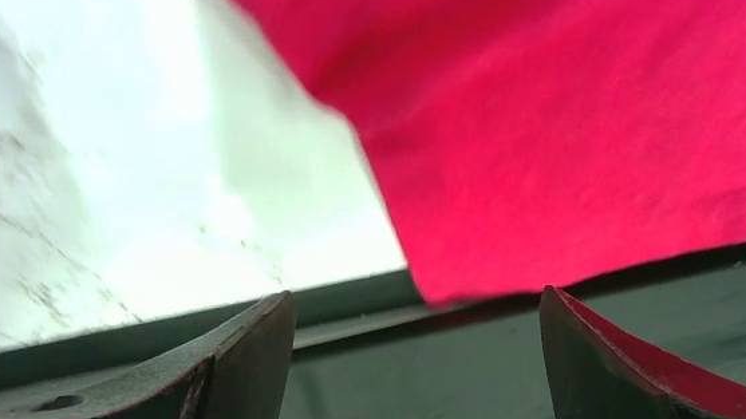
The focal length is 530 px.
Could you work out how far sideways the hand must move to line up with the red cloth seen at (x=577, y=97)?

right 5.8 cm

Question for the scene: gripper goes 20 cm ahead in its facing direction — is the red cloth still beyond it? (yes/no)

no

